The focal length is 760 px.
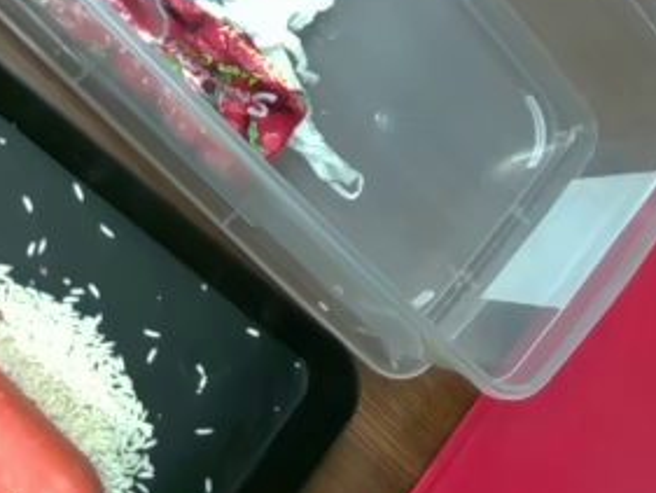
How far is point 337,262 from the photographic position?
260 mm

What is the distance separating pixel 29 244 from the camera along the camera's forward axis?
31.7 centimetres

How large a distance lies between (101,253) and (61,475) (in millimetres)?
92

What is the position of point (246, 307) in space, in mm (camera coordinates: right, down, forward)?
(-36, 27, 343)

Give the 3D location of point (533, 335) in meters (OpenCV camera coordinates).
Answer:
(0.080, 0.034, 0.286)

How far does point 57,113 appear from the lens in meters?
0.32

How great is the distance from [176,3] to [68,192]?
0.09 metres

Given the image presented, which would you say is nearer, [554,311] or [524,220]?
[554,311]

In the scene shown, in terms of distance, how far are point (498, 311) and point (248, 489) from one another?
0.14m

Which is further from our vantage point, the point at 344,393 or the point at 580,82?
the point at 580,82

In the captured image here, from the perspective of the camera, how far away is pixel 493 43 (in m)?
0.40

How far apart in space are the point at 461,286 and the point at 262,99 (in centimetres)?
13.6

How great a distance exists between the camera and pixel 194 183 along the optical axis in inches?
13.32

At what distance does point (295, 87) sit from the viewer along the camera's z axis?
314 millimetres

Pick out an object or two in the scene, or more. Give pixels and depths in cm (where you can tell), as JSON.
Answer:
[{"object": "clear tub", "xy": [589, 110]}, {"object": "black tray", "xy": [236, 414], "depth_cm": 34.0}, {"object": "red-and-white wrapper", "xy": [178, 43]}]

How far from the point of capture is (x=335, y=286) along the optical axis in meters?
0.33

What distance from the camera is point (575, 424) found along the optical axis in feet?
1.31
